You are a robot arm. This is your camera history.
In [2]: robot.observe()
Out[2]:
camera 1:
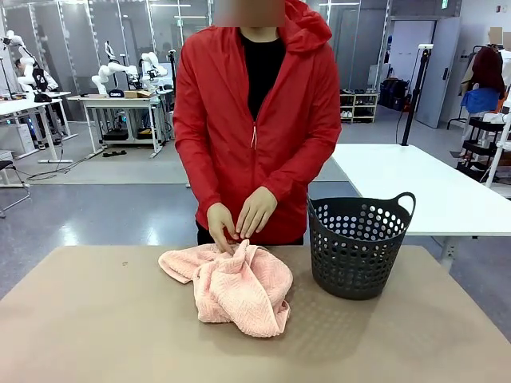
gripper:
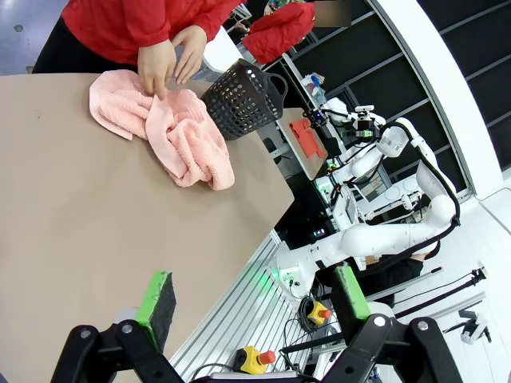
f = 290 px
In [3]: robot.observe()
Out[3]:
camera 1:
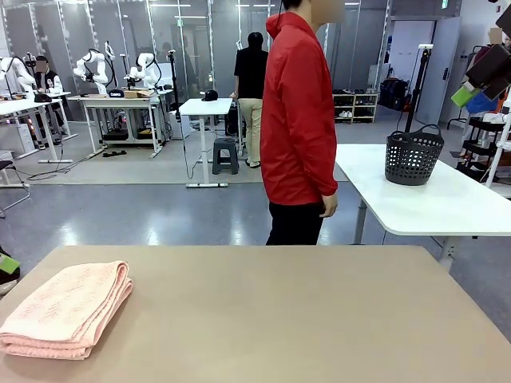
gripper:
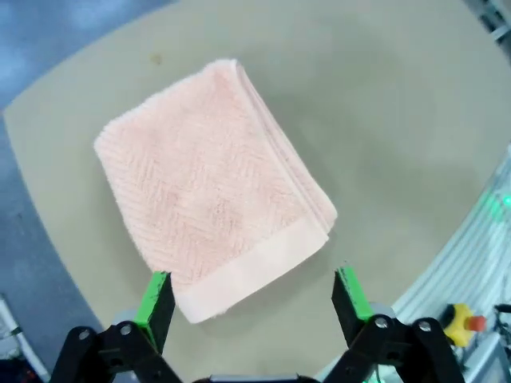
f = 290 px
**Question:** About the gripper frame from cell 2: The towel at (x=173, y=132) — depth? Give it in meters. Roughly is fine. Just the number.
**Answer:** 0.6

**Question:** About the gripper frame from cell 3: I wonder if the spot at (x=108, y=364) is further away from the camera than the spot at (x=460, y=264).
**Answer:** No

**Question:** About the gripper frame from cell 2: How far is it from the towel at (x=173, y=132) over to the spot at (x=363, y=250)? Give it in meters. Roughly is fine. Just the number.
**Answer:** 0.7

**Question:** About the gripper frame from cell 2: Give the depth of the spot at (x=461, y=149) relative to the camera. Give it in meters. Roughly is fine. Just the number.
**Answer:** 3.8

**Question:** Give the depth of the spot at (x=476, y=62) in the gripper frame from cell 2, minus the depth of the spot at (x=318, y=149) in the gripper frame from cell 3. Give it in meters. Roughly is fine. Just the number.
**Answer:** 2.9

